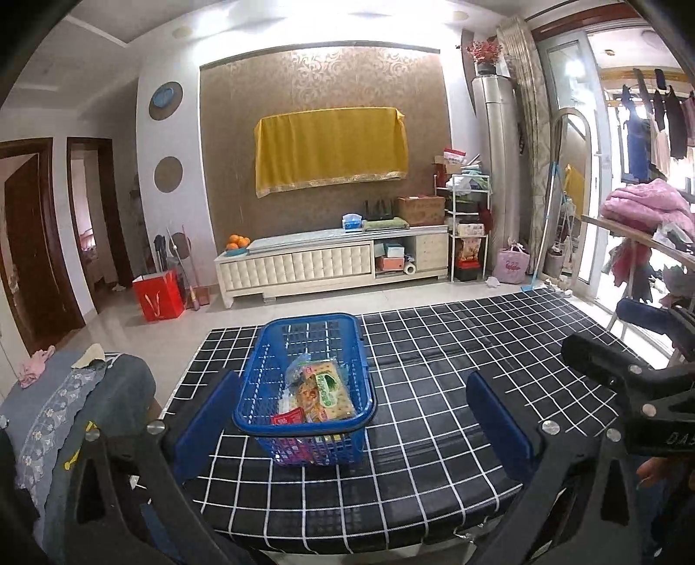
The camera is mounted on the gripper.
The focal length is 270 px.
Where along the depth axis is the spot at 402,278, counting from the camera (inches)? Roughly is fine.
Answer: It's roughly 79 in from the lens.
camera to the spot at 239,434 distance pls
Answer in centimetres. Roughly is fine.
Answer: It's about 40 cm away.
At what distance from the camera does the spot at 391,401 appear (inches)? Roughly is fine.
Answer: It's 18 in away.
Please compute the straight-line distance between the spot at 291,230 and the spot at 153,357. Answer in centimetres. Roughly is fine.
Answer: Best guess: 142 cm.
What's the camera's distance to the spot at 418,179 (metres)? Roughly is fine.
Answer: Around 2.01 m.
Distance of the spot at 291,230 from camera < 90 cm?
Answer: No.
